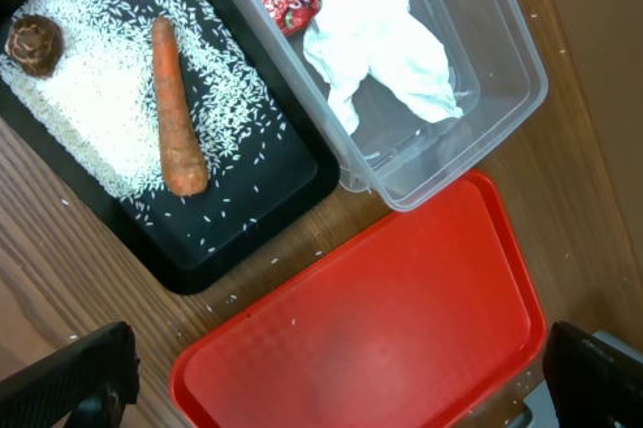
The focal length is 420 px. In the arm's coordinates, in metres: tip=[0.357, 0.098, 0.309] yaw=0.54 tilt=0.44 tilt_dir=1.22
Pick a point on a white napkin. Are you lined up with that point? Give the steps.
White napkin: pixel (366, 38)
Going straight down, the gripper lands at: (224, 169)
Error right in the picture: about 0.123 m
Error up in the picture: about 0.118 m
Picture right, in the arm's axes = (cos(yaw), sin(yaw)) = (cos(0.54), sin(0.54)) = (0.858, 0.514)
Picture up, in the arm's axes = (-sin(yaw), cos(yaw)) = (-0.514, 0.858)
Move = error right * picture right + error up * picture up = 0.123 * (0.858, 0.514) + 0.118 * (-0.514, 0.858) = (0.045, 0.164) m
Target = tip + move = (0.357, 0.098) + (0.045, 0.164) = (0.402, 0.262) m
Length of the move = sqrt(0.045^2 + 0.164^2) = 0.170 m
Lined up (within 0.02 m)? 0.170 >= 0.02, so no
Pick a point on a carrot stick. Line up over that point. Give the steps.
Carrot stick: pixel (184, 176)
Going straight down, the gripper lands at: (224, 169)
Error right in the picture: about -0.035 m
Error up in the picture: about 0.000 m
Picture right, in the arm's axes = (cos(yaw), sin(yaw)) = (cos(0.54), sin(0.54)) = (0.858, 0.514)
Picture up, in the arm's axes = (-sin(yaw), cos(yaw)) = (-0.514, 0.858)
Move = error right * picture right + error up * picture up = -0.035 * (0.858, 0.514) + 0.000 * (-0.514, 0.858) = (-0.030, -0.018) m
Target = tip + move = (0.357, 0.098) + (-0.030, -0.018) = (0.327, 0.080) m
Length of the move = sqrt((-0.030)^2 + (-0.018)^2) = 0.035 m
Lined up before the move (within 0.02 m)? 0.035 >= 0.02, so no
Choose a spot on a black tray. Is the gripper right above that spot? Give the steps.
Black tray: pixel (294, 178)
Going straight down, the gripper lands at: (224, 169)
Error right in the picture: about 0.067 m
Error up in the picture: about -0.011 m
Picture right, in the arm's axes = (cos(yaw), sin(yaw)) = (cos(0.54), sin(0.54)) = (0.858, 0.514)
Picture up, in the arm's axes = (-sin(yaw), cos(yaw)) = (-0.514, 0.858)
Move = error right * picture right + error up * picture up = 0.067 * (0.858, 0.514) + (-0.011) * (-0.514, 0.858) = (0.063, 0.025) m
Target = tip + move = (0.357, 0.098) + (0.063, 0.025) = (0.420, 0.123) m
Length of the move = sqrt(0.063^2 + 0.025^2) = 0.068 m
Lined up (within 0.02 m)? 0.068 >= 0.02, so no
